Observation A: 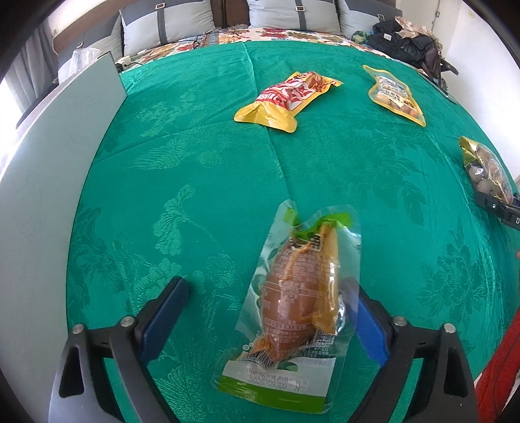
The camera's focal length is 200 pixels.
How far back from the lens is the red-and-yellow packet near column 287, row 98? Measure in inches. 6.8 inches.
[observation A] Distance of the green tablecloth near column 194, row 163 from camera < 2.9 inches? No.
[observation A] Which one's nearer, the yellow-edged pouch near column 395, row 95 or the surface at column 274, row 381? The surface at column 274, row 381.
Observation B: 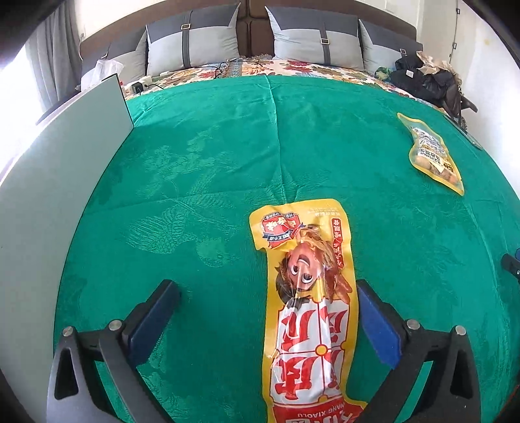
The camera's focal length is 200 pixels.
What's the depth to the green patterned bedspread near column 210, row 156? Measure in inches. 7.2 inches.
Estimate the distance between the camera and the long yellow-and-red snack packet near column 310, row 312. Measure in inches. 3.4 inches.
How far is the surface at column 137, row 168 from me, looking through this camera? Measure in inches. 7.1 inches.
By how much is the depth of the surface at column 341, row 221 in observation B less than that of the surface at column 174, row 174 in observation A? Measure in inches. 1.2 inches.
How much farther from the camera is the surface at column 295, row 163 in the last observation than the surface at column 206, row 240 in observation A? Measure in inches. 1.9 inches.
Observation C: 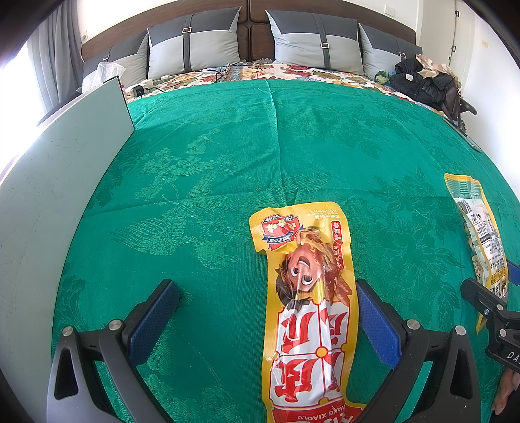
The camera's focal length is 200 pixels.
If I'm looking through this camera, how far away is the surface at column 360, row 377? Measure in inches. 3.0 inches.
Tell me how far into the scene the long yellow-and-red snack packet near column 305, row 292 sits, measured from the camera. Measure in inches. 3.6 inches.
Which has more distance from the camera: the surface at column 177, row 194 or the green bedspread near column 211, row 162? The green bedspread near column 211, row 162.
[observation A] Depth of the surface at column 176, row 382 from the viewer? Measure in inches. 3.4 inches.
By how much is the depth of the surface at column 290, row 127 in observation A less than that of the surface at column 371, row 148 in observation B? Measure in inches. 1.4 inches.
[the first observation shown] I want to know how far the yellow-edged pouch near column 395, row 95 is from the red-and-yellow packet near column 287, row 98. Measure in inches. 6.8 inches.
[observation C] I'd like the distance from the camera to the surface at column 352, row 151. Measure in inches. 7.7 inches.
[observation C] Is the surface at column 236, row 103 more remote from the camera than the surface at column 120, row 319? Yes.
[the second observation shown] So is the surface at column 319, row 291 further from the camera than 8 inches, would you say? No.
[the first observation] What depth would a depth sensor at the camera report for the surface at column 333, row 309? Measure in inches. 3.5 inches.
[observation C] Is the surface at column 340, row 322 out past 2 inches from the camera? Yes.
